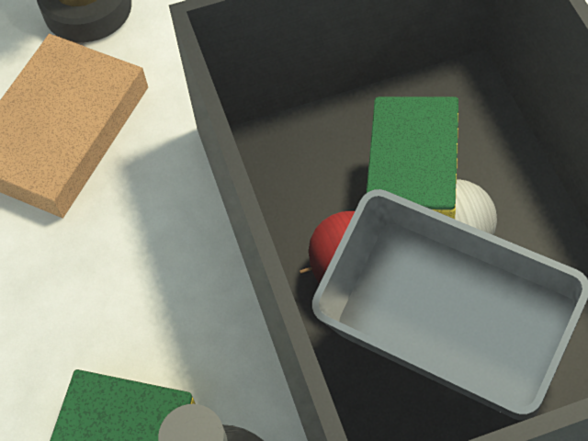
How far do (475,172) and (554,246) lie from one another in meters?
0.097

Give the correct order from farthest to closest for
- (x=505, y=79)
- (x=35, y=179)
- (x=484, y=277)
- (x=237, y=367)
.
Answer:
(x=505, y=79)
(x=35, y=179)
(x=237, y=367)
(x=484, y=277)

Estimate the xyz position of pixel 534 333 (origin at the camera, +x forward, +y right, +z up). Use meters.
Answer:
(0.672, 0.175, -0.082)

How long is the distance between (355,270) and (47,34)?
0.436 m

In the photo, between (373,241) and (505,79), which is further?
(505,79)

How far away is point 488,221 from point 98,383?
1.092ft

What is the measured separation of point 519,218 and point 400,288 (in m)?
0.162

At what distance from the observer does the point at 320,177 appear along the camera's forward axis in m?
0.830

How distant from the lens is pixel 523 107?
848 millimetres

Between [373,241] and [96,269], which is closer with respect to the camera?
[373,241]

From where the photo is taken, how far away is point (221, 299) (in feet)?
2.559

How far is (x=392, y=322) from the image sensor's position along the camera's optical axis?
2.287 feet

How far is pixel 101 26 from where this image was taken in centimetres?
90.0

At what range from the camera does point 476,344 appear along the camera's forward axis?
67.9 centimetres

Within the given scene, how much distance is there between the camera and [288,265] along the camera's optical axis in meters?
0.789

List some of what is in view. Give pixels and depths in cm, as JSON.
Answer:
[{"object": "box", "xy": [62, 121], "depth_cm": 83.3}]

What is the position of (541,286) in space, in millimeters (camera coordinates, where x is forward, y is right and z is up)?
(679, 182, -48)

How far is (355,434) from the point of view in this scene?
718mm
